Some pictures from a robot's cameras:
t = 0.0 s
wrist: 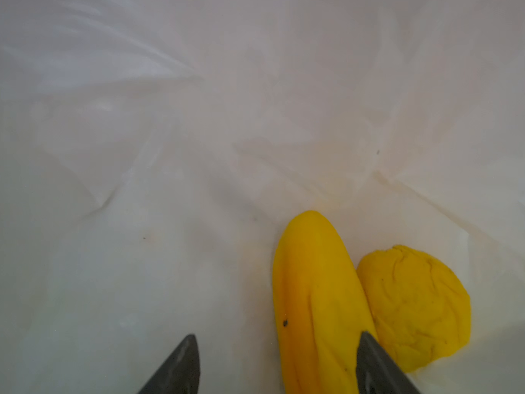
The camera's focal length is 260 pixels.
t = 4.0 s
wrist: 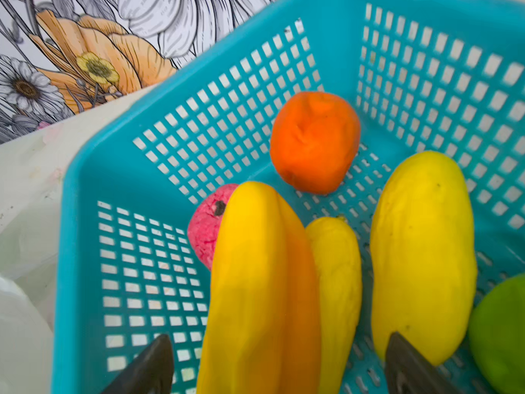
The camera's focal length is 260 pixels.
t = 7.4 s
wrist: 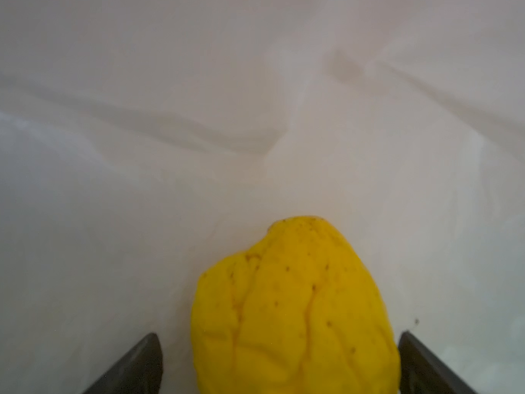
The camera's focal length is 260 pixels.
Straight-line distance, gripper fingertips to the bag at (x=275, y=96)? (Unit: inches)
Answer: 5.2
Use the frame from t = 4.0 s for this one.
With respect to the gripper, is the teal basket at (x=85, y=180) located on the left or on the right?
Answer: left
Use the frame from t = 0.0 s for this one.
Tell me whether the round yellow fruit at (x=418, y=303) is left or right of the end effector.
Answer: right
